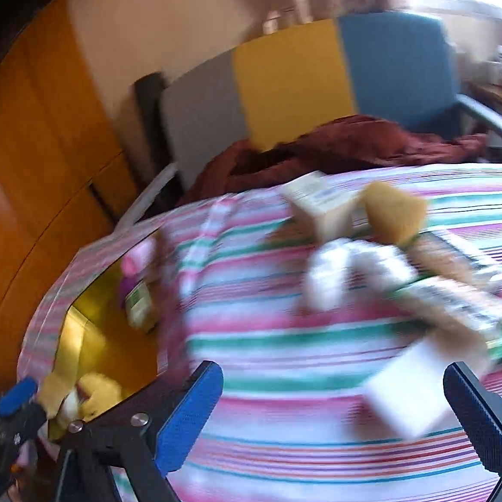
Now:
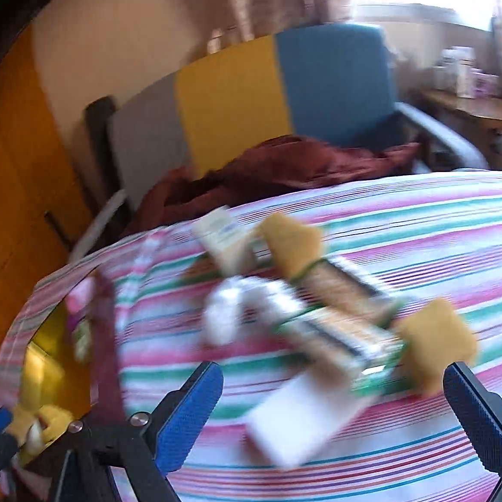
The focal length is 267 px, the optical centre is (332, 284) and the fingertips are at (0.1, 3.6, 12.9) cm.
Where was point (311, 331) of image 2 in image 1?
[432, 296]
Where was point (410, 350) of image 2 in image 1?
out of view
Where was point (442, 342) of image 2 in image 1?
out of view
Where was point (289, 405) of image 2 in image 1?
[413, 372]
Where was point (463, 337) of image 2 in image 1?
out of view
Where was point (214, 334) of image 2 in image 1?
[317, 298]
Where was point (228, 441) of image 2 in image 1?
[334, 415]
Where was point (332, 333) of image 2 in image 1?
[455, 298]
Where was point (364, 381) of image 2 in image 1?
[497, 343]
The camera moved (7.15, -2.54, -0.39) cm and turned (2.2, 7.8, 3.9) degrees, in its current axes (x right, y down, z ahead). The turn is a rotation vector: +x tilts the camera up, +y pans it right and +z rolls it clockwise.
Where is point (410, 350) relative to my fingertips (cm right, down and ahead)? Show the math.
In image 1: out of view, so can't triangulate
Depth ≈ 19.4 cm
Right of the camera ≈ 6.0 cm
Down from the camera ≈ 5.0 cm
Offset = (right, down, depth) − fingertips = (6.0, 5.0, 19.4) − (0.1, 3.6, 12.9) = (5.9, 1.4, 6.5) cm
Between the fingers? no
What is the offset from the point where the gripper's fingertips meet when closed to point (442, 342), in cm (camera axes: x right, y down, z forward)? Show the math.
In image 1: out of view, so can't triangulate
Depth ≈ 18.8 cm
Right of the camera ≈ 8.4 cm
Down from the camera ≈ 4.4 cm
Offset = (right, down, depth) − fingertips = (8.4, 4.4, 18.8) − (0.1, 3.6, 12.9) = (8.3, 0.8, 5.9) cm
Between the fingers? no
